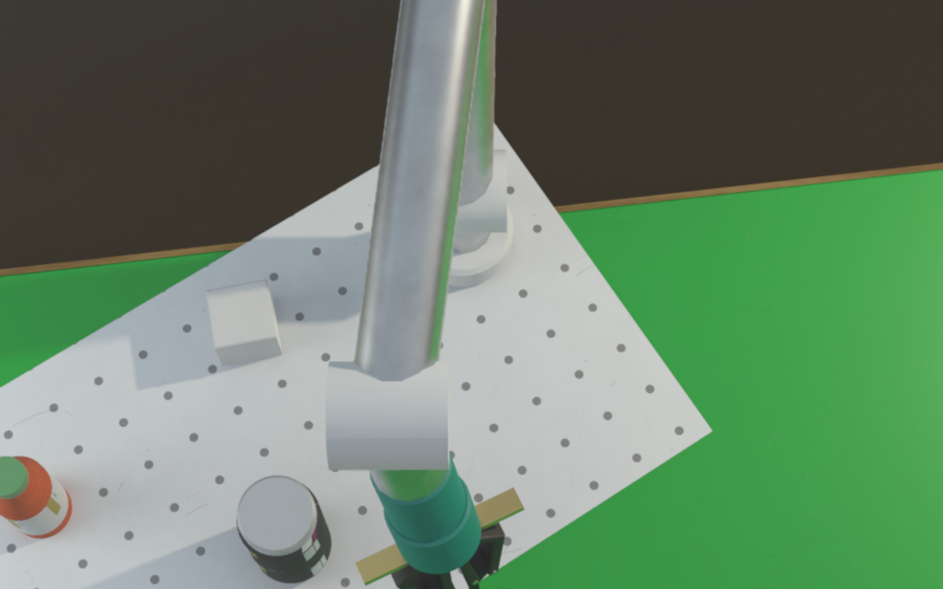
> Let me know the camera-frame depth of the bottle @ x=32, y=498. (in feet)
~4.4 ft.
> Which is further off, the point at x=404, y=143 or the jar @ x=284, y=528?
The jar @ x=284, y=528.
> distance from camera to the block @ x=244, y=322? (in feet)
~4.7 ft.
